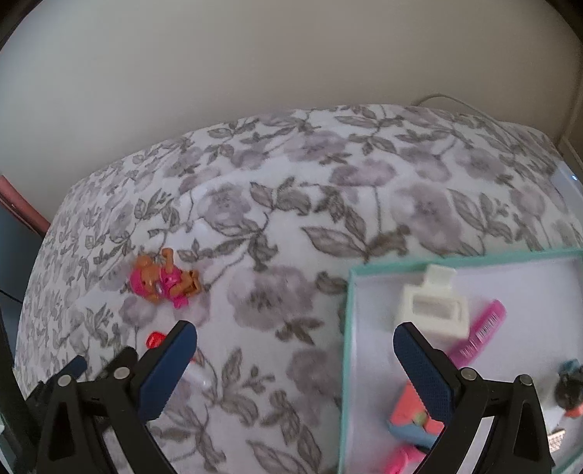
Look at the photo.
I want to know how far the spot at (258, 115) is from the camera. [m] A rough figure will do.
Roughly 0.35m from the viewpoint.
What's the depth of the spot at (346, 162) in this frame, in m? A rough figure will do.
About 0.25m from the camera.
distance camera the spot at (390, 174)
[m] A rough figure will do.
0.23m, roughly.
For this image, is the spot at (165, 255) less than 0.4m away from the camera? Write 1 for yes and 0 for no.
1
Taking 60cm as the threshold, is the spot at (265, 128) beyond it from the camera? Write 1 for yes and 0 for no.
0
